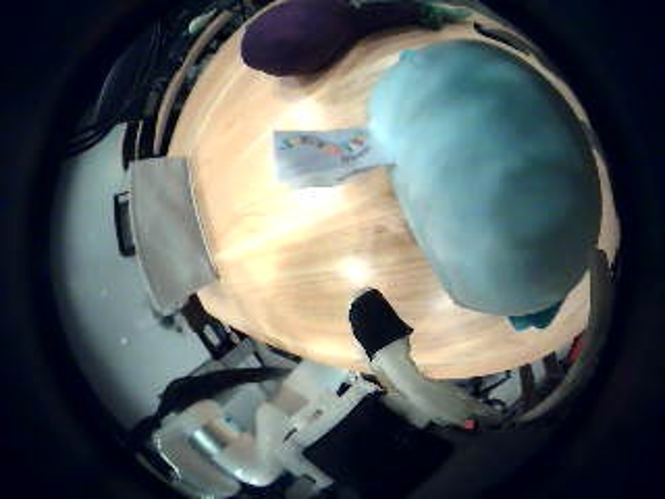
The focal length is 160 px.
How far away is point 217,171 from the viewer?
0.210m

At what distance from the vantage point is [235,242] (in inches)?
9.13

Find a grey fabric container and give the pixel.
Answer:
[167,233]

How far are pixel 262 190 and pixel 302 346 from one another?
248 mm

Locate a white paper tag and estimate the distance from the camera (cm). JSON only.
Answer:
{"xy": [323, 154], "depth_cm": 4.8}

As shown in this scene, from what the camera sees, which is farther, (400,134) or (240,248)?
(240,248)

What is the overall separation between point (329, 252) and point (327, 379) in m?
0.243

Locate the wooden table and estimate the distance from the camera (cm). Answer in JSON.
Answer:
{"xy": [281, 271], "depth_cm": 19.4}

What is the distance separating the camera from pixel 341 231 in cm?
13.5

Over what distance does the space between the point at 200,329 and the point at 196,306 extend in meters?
0.378

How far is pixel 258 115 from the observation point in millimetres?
139

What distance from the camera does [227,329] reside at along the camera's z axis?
206.4 cm

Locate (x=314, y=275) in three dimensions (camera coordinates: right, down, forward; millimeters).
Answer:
(-16, 33, 167)

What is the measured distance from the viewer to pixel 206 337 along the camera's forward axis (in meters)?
1.773

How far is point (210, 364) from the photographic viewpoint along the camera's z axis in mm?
1663

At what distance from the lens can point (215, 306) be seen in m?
0.457

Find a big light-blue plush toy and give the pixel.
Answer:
(489,177)

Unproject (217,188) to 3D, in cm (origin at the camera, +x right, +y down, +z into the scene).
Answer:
(-19.2, -9.8, 22.2)

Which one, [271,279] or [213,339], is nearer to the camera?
[271,279]

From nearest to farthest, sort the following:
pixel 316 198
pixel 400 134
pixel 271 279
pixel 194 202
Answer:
pixel 400 134 → pixel 316 198 → pixel 271 279 → pixel 194 202

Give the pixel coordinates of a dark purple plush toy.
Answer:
(306, 36)

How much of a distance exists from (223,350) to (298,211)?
3.036 metres
